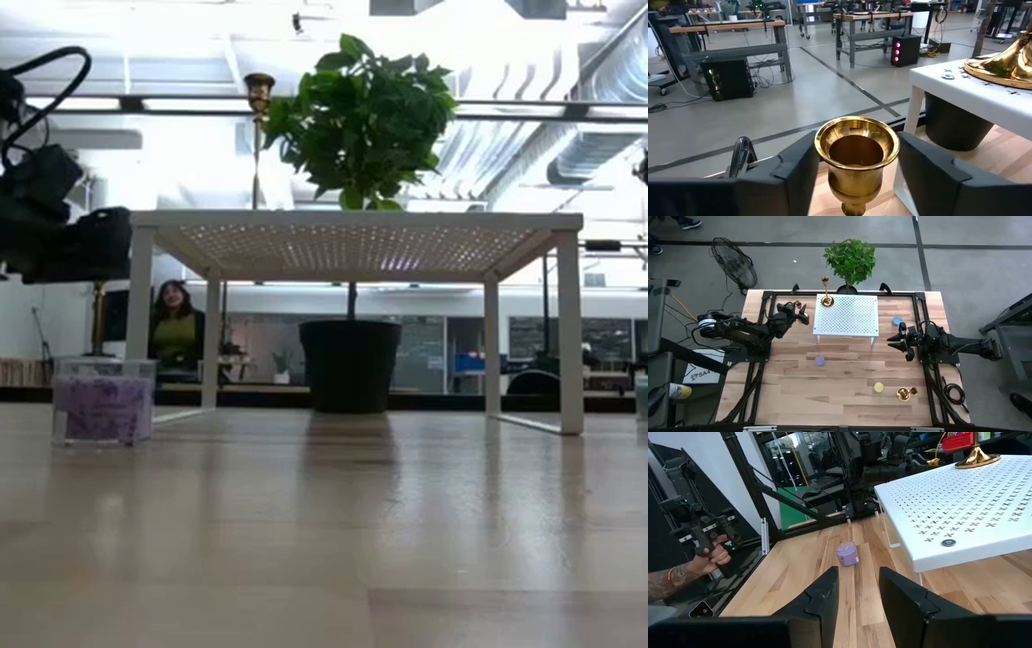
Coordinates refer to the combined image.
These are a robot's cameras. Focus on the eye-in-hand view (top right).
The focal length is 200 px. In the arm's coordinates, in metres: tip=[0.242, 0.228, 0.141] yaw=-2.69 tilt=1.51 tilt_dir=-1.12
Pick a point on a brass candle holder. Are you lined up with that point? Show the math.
Brass candle holder: pixel (856, 150)
Spot straight below the gripper: (859, 144)
Offset right in the picture ≈ -0.002 m
Offset up in the picture ≈ -0.008 m
Picture right, in the arm's axes = (cos(yaw), sin(yaw)) = (cos(-2.69), sin(-2.69)) = (-0.900, -0.436)
Picture up, in the arm's axes = (-sin(yaw), cos(yaw)) = (0.436, -0.900)
Move = offset right × picture right + offset up × picture up = -0.002 × (-0.900, -0.436) + (-0.008) × (0.436, -0.900) = (-0.002, 0.008) m
New position = tip + move = (0.242, 0.228) + (-0.002, 0.008) = (0.240, 0.236) m
Length of the move = √((-0.002)² + 0.008²) = 0.008 m
Lined up (within 0.02 m)? 0.008 < 0.02, so yes
